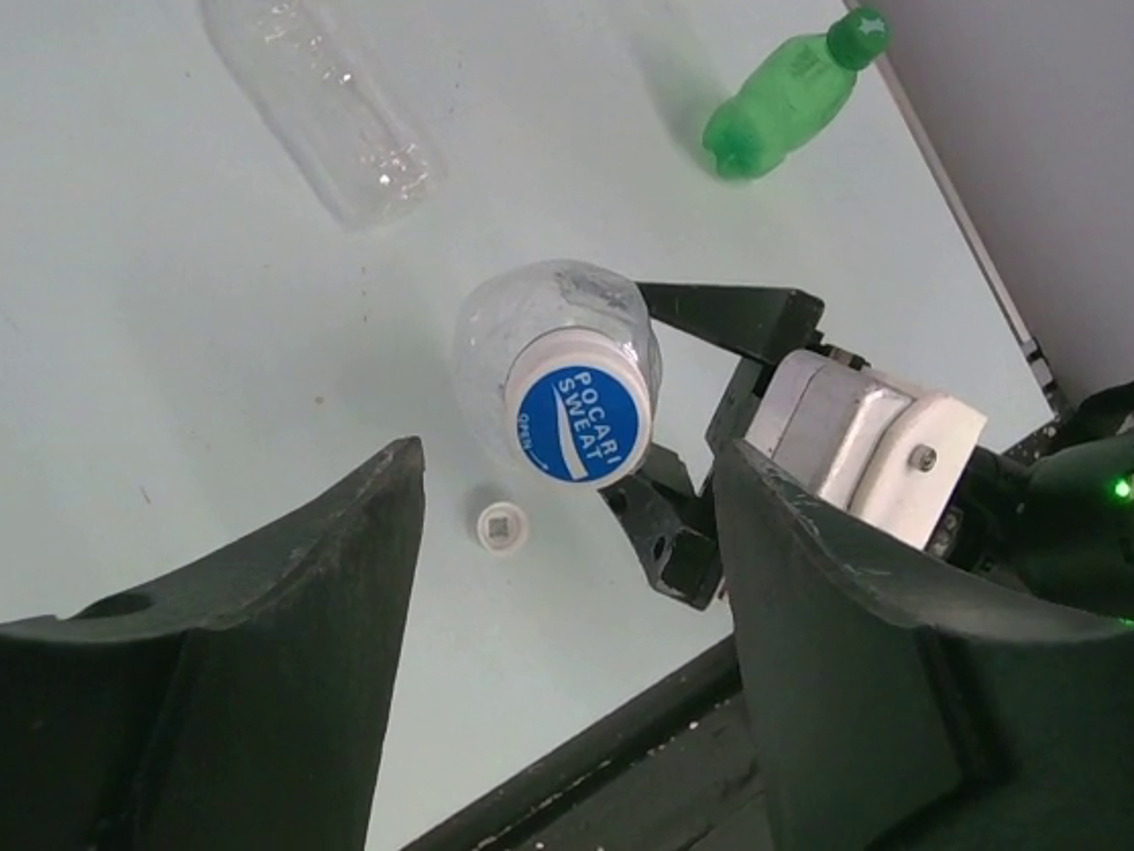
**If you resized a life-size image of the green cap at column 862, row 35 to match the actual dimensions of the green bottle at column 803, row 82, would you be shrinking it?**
no

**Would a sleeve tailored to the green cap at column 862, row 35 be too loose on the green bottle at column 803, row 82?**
no

